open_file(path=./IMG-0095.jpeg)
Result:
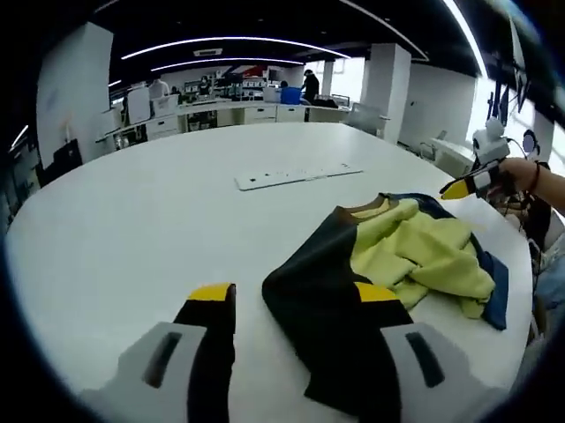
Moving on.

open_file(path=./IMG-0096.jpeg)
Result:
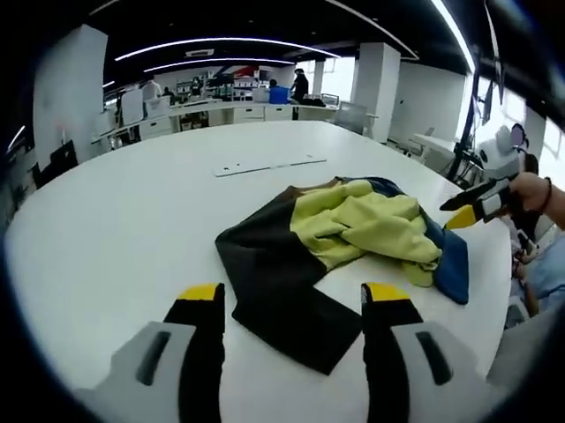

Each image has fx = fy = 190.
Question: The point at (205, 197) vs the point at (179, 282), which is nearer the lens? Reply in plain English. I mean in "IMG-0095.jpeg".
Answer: The point at (179, 282), I think.

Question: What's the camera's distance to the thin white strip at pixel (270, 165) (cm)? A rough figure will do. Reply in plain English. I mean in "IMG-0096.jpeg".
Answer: Maybe 42 centimetres.

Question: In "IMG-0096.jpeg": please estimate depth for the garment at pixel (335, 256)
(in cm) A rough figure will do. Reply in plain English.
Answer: Its depth is about 20 centimetres.

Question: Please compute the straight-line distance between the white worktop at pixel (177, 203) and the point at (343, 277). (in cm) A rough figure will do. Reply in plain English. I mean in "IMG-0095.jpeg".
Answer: approx 27 centimetres

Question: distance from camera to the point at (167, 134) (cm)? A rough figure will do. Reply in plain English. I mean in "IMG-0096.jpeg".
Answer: Roughly 157 centimetres from the viewpoint.

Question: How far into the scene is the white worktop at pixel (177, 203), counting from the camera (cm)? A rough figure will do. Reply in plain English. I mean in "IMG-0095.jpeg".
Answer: Looks like 27 centimetres.

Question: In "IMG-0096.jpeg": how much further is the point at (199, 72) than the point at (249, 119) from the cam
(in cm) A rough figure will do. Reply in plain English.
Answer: The gap is 240 centimetres.

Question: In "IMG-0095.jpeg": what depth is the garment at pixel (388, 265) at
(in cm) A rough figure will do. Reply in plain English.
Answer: 17 centimetres or so.

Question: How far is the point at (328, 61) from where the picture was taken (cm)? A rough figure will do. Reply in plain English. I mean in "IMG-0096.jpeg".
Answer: Estimated at 467 centimetres.

